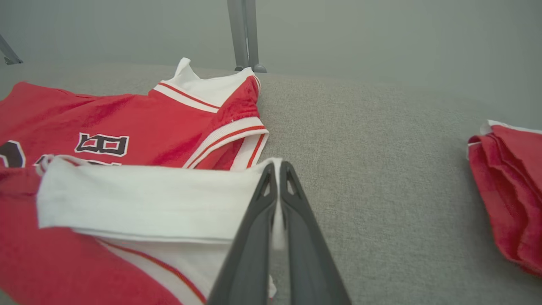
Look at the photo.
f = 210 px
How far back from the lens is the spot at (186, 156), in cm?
19.8 cm
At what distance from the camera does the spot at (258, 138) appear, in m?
0.221 m
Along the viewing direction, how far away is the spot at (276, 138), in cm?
22.7 cm
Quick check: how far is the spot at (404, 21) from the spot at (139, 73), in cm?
60.8 cm
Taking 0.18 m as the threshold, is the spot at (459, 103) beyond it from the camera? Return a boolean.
true
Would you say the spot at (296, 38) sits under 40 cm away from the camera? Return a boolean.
false
